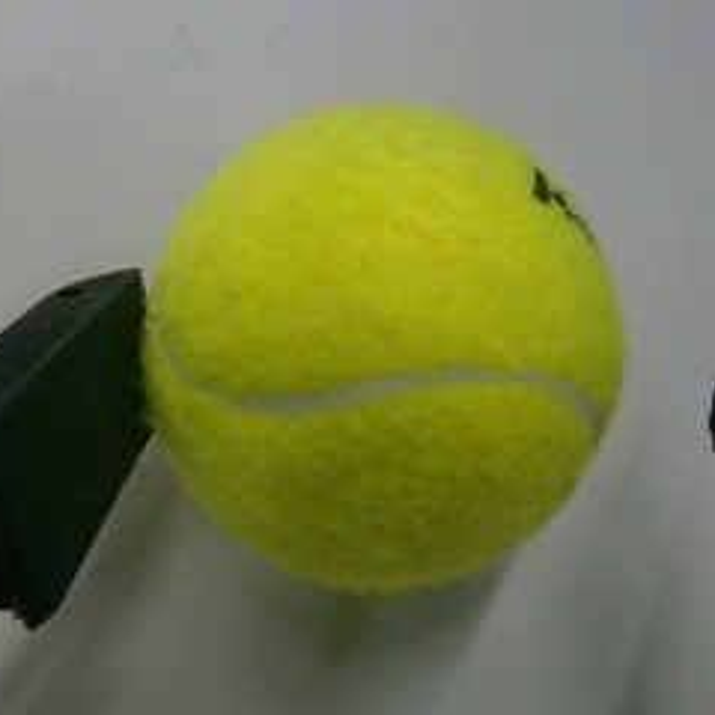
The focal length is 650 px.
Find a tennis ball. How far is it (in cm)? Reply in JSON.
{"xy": [385, 344], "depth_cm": 6.4}
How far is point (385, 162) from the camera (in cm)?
7.0
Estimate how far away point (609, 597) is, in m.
0.124
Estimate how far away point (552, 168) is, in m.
0.171
